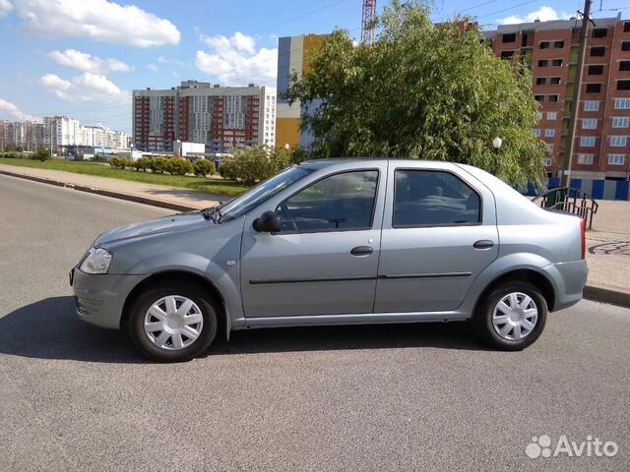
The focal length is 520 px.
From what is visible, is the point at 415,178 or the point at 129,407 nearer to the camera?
the point at 129,407

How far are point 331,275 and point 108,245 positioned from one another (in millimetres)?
1767

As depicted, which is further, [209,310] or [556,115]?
[556,115]

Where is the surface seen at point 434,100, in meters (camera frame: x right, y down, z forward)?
(3.75, -4.25, 16.34)

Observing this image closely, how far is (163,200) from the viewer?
16.6 m

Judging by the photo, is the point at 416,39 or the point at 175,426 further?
the point at 416,39

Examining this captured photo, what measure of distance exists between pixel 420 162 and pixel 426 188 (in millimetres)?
261

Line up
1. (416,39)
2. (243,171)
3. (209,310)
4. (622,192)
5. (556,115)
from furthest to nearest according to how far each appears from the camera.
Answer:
(556,115) → (622,192) → (243,171) → (416,39) → (209,310)

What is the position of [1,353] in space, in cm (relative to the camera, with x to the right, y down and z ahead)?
(-248, 93, 412)

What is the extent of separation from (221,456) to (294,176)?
2.41m

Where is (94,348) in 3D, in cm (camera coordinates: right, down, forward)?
(-182, 93, 430)

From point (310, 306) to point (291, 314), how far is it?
6.5 inches

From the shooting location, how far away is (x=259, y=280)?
159 inches

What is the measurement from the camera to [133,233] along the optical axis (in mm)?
4297

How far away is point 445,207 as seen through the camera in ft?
14.6

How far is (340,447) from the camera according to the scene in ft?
9.68

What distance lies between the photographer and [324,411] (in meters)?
3.37

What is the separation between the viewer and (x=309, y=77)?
20.1 metres

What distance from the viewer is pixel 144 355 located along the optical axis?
4051 mm

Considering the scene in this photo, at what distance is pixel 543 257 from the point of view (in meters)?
4.52

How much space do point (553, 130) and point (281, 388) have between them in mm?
84787

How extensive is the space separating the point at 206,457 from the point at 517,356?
286 centimetres

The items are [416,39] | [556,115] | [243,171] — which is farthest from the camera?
[556,115]
